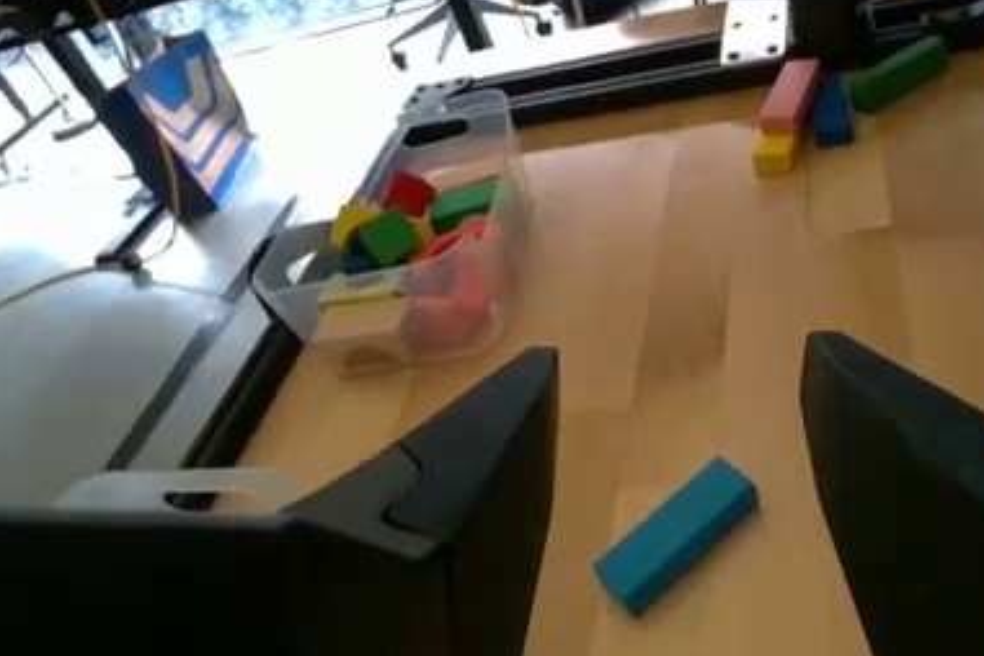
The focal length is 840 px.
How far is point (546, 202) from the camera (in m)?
0.616
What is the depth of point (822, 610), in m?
0.326
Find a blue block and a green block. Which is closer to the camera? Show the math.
Blue block: pixel (701, 515), depth ≈ 35.8 cm
Green block: pixel (912, 68), depth ≈ 57.5 cm
Depths: 35.8 < 57.5
Closer: blue block
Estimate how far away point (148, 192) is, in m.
3.009
